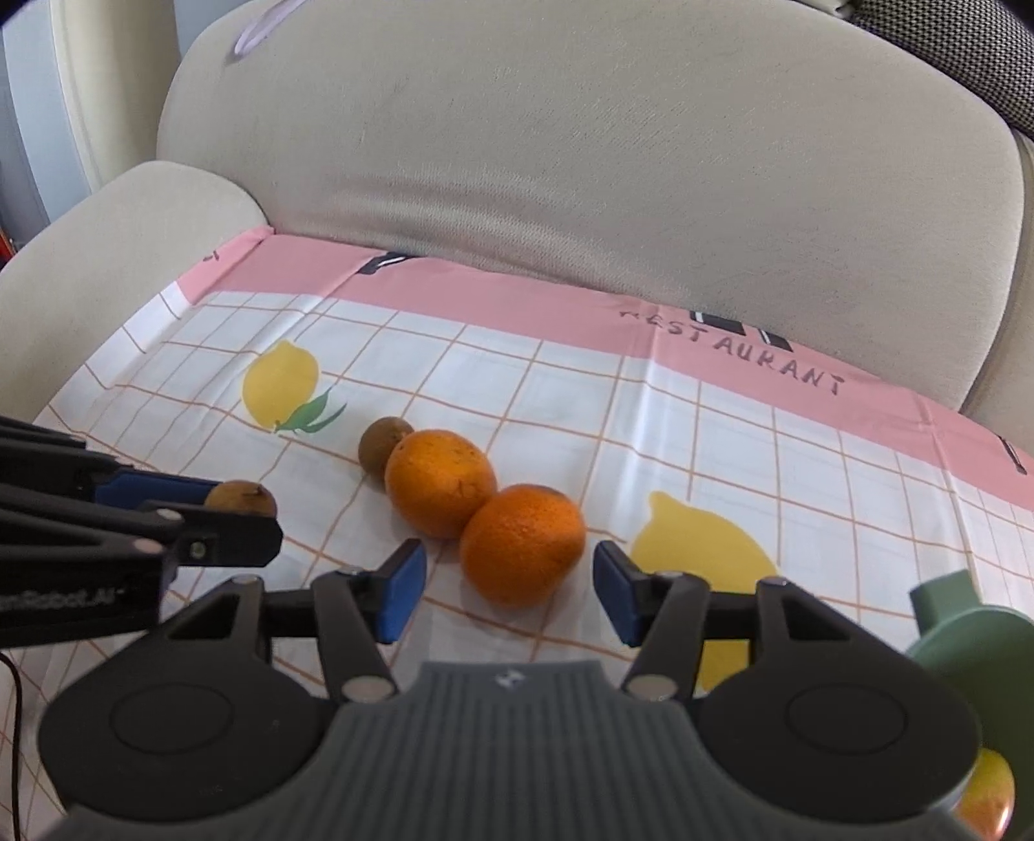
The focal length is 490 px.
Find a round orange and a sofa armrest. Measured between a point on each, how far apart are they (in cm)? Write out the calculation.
Round orange: pixel (522, 544), depth ≈ 15.9 cm
Sofa armrest: pixel (120, 246), depth ≈ 34.0 cm
Difference in the image plane ≈ 45.5 cm
Depth difference = 34.0 - 15.9 = 18.1 cm
Distance = √(difference in the image plane² + depth difference²) = √(45.5² + 18.1²) = 49.0 cm
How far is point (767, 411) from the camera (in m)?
0.263
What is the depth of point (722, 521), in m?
0.210
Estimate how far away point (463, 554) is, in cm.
16.9
